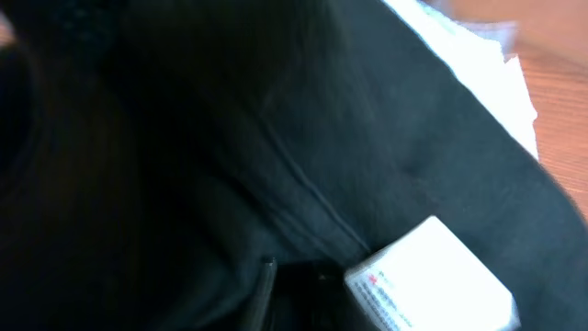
**What depth does the camera see the point at [557, 143] at (mm)?**
280

**how far between the point at [511, 63] and the point at [530, 108]
In mm, please.**
46

**What's the depth of the point at [511, 63] in this frame (mm)?**
277

**camera to the point at [530, 108] distance pls
In mm, please.**
278

**Camera-to-point at [549, 65] range (mm)?**
286

**Can you tell if the point at [496, 25] is more than 390 millimetres away from the camera?**
Nope.

